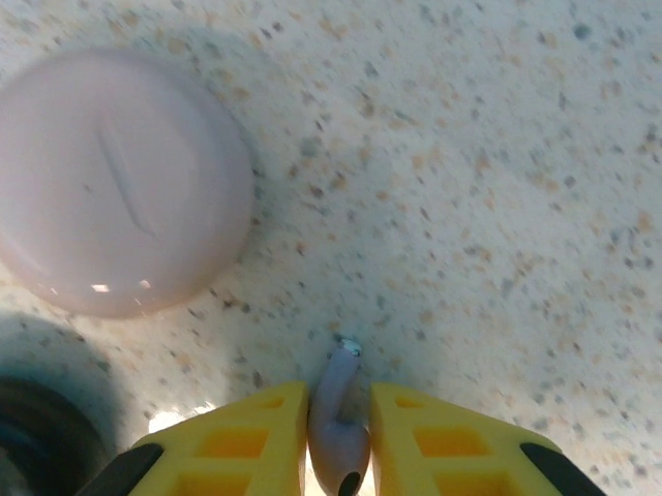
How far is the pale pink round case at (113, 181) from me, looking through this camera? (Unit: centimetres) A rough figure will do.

Around 7 centimetres.

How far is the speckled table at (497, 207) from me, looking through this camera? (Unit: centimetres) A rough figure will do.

Around 9 centimetres.

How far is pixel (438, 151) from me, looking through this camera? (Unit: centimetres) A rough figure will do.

Around 9 centimetres.

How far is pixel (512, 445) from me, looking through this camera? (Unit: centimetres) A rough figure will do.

Around 6 centimetres.

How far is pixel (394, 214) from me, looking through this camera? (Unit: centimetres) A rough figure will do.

Around 9 centimetres.

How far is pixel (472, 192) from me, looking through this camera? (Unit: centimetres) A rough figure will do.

Around 9 centimetres.

